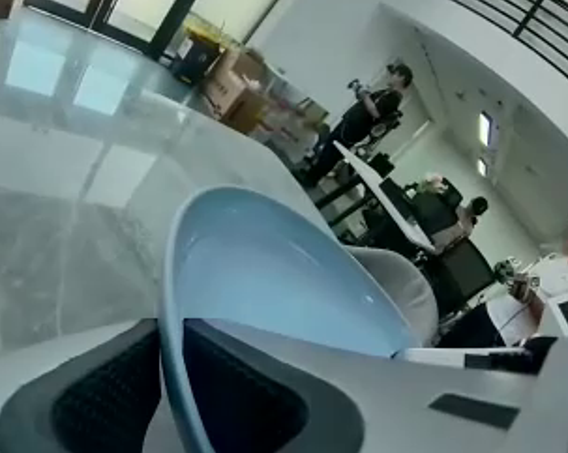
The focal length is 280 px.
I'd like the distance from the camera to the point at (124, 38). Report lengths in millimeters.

~2173 mm.

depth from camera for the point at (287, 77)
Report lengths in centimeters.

~344.8 cm.

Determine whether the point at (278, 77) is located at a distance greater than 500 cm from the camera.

No.

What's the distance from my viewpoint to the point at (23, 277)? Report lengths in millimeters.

~130 mm.

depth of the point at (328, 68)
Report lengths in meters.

~3.700 m.

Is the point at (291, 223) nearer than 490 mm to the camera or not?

Yes.

